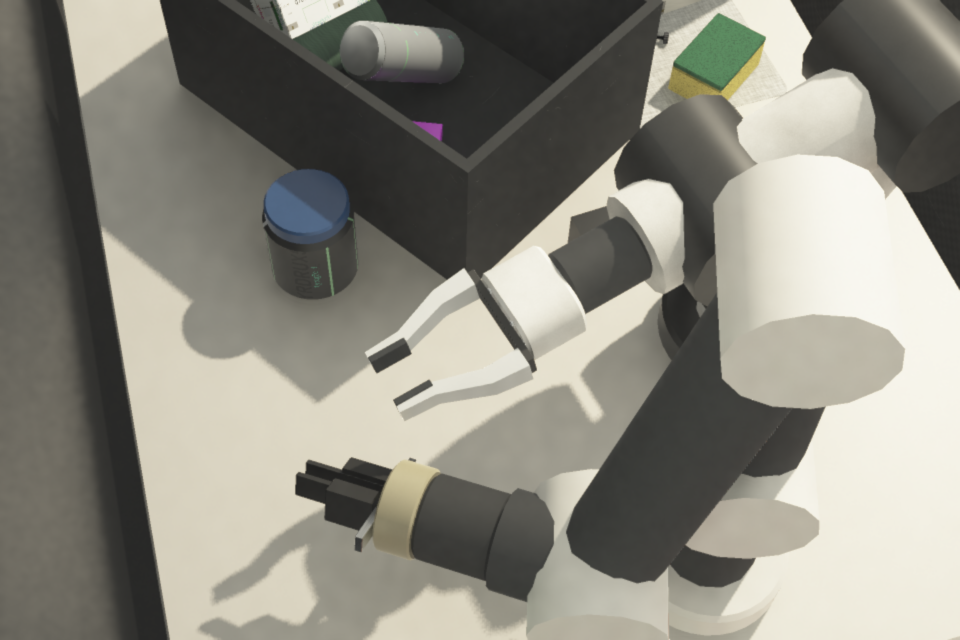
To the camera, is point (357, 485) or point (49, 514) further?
point (357, 485)

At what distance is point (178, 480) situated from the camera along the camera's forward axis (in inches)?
42.77

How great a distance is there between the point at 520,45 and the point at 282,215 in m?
0.352

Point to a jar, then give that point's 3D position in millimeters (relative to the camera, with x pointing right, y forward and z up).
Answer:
(310,234), at (-141, 1106, 71)

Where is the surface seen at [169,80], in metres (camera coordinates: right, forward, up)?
(-0.311, 1.327, 0.240)

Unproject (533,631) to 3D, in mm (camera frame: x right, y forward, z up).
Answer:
(36, 885, -208)

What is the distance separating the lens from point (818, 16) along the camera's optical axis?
1899 millimetres

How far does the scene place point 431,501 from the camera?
922mm

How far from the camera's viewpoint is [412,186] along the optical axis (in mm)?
1129

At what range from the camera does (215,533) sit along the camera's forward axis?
1062 mm

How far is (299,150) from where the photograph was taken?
1235mm

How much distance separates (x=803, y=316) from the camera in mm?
667

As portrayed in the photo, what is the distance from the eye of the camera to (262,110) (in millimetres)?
1233

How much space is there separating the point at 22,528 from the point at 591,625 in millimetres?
370

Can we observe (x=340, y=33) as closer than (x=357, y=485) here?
No

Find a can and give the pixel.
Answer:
[401,53]

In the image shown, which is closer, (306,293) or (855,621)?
(855,621)

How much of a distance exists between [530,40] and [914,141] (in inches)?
19.42

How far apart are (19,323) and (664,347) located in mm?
558
